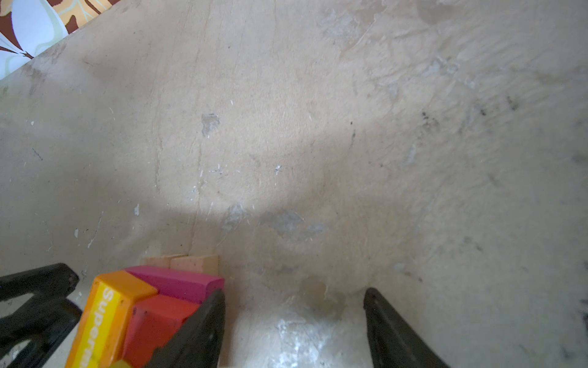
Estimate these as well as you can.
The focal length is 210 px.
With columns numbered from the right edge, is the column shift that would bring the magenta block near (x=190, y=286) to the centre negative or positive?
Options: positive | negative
negative

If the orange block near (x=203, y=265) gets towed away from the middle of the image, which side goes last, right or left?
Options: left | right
right

